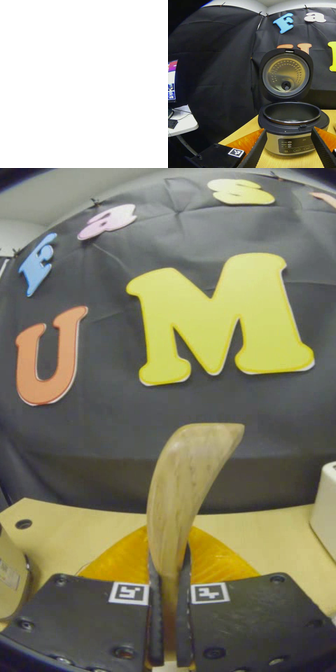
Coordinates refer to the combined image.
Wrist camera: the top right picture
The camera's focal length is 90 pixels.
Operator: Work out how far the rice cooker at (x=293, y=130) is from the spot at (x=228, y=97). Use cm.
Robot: Around 69.1 cm.
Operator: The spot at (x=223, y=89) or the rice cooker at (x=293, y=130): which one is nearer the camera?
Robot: The rice cooker at (x=293, y=130) is closer to the camera.
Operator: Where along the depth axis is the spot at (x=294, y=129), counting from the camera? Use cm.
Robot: It's about 15.0 cm away.
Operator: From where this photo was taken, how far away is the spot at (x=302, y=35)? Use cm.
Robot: Looks like 60.6 cm.
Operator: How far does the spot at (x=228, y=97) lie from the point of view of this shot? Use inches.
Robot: That's 30.4 in.
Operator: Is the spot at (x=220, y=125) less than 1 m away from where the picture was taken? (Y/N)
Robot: Y
